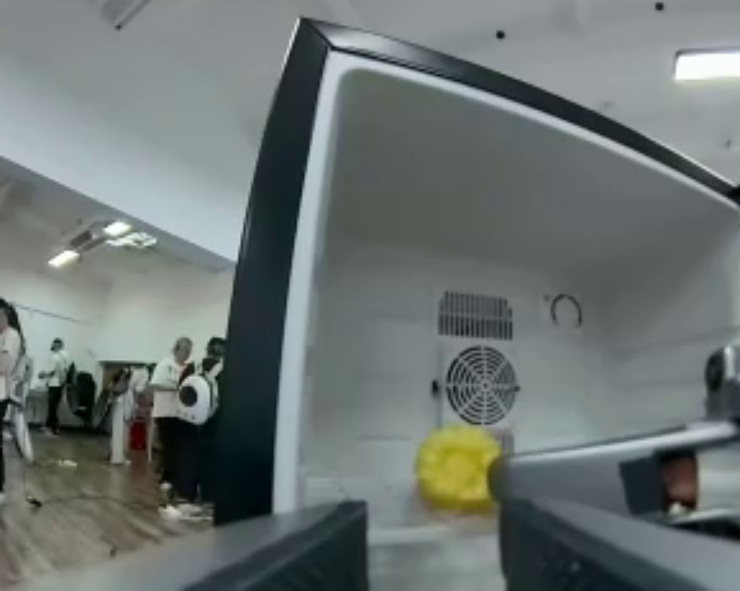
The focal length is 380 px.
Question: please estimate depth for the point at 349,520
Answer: About 0.3 feet

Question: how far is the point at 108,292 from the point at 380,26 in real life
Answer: About 14.5 feet

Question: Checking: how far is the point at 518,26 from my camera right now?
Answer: About 7.8 feet

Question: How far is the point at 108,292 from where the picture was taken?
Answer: About 15.1 feet

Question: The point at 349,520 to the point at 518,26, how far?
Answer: About 10.7 feet

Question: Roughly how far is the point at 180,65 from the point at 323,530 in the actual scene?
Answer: About 12.5 feet

